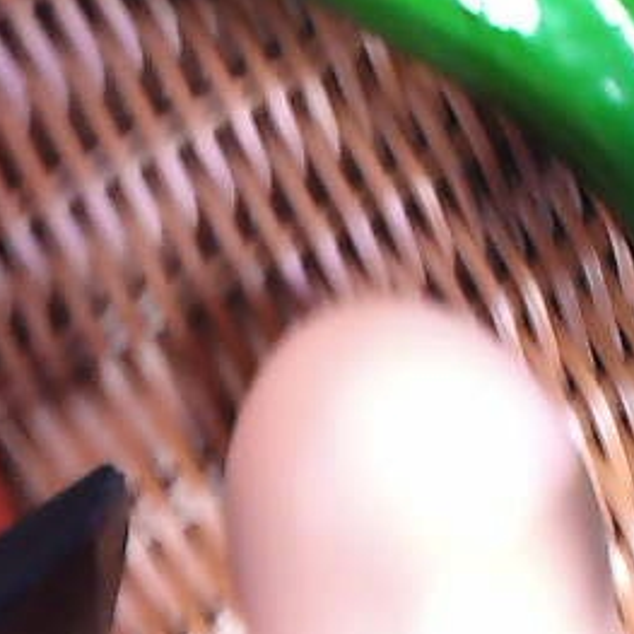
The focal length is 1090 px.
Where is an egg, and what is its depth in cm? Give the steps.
Position in the image: (418, 553)
Edge pixels: (233, 578), (604, 530)
Size in the image = sqrt((604 - 233)^2 + (578 - 530)^2) = 374 px
Real size ≈ 4.3 cm
Distance = focal length * real size / size in the image = 1090 * 4.3 / 374 = 12.5 cm
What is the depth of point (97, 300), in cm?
14.6
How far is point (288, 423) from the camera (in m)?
0.124
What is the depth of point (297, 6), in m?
0.149
